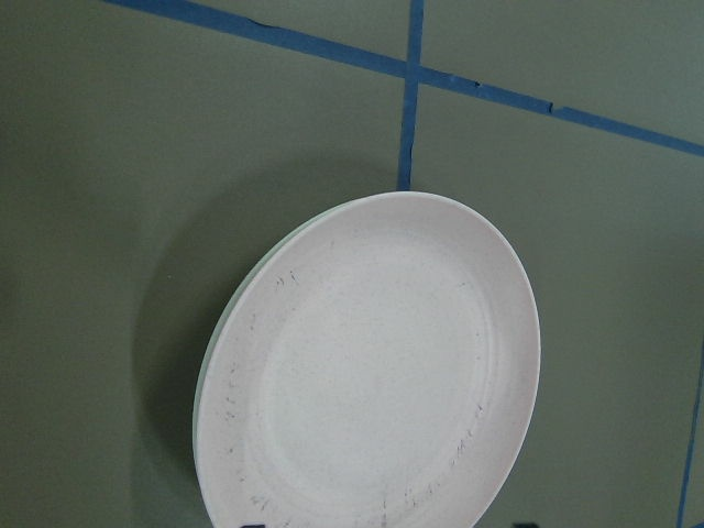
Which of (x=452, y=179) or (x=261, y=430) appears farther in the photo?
(x=452, y=179)

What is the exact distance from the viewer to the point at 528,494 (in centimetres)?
40.4

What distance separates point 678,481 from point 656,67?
16.01 inches

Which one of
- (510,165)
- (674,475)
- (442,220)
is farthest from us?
(674,475)

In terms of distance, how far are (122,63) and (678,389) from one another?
546mm

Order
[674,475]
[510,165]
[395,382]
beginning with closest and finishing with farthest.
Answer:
[395,382] < [510,165] < [674,475]

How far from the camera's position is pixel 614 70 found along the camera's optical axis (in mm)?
401

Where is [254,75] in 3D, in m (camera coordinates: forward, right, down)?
(0.261, -0.050, -0.098)

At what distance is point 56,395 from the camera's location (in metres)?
0.23

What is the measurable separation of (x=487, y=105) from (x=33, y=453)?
32.2cm

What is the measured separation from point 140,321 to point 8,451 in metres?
0.08

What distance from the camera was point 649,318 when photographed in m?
0.46

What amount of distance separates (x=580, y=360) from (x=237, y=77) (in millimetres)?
339

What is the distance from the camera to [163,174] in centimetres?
24.5

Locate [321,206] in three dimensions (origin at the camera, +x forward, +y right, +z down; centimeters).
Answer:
(28.7, -1.7, -3.4)

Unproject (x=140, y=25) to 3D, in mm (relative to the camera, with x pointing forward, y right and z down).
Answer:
(233, -97, -110)

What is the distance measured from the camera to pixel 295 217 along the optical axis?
0.28m

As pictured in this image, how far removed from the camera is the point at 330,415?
291 millimetres

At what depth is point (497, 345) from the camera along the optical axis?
13.37 inches

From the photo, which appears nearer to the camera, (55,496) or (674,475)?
(55,496)

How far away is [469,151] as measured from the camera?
336 millimetres

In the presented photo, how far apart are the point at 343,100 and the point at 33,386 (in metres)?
0.21

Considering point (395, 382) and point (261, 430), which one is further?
point (395, 382)
